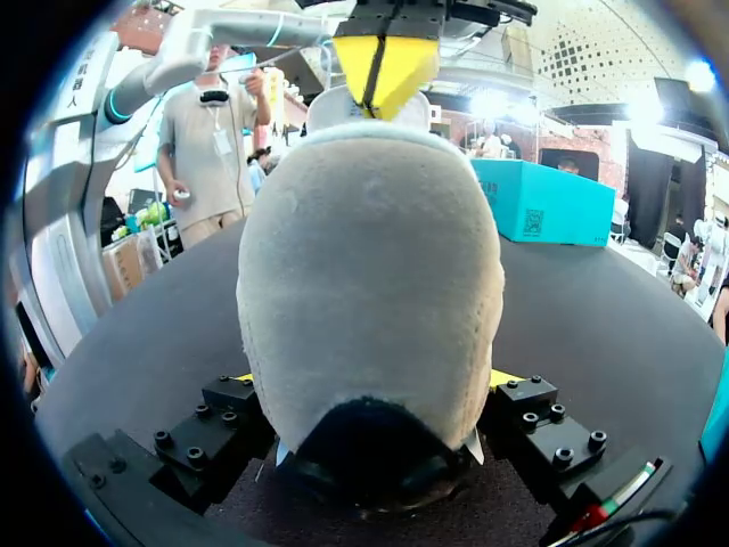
Operator: Pixel column 201, row 138 vs pixel column 477, row 263: is the first one nearer the camera? (Y/N)
Robot: N
Operator: Of the two, pixel column 207, row 288 and pixel column 355, row 360, which one is farther back?
Robot: Pixel column 207, row 288
Operator: Depth reading at pixel column 342, row 239? Give it in cm.
Robot: 4.8 centimeters
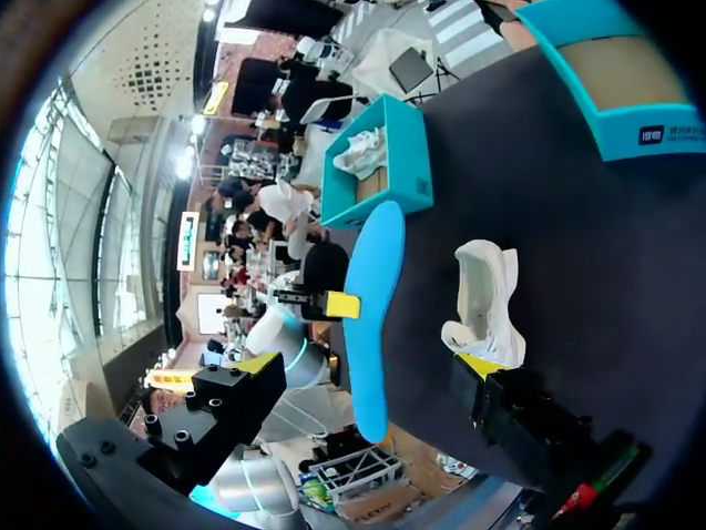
Operator: Pixel column 195, row 133 vs pixel column 461, row 346: is the first one nearer the camera? (Y/N)
Robot: N
Operator: Of the two, pixel column 325, row 232 and pixel column 330, row 209, which one is farther back?
Robot: Pixel column 325, row 232
Operator: Depth reading at pixel column 278, row 333? Give it in cm.
Robot: 44.0 centimeters
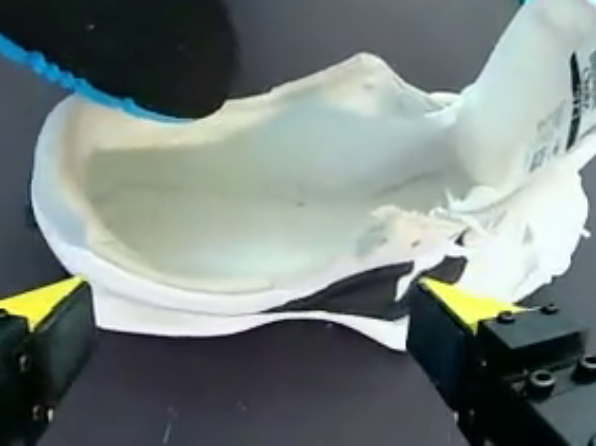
Operator: Pixel column 535, row 330 vs pixel column 571, row 138: is the first one nearer the camera? (Y/N)
Robot: Y
Operator: Of the two, pixel column 537, row 258 and pixel column 499, row 9, which one is farther back?
Robot: Pixel column 499, row 9
Operator: Depth reading at pixel column 423, row 415? Give it in cm.
Robot: 22.3 centimeters
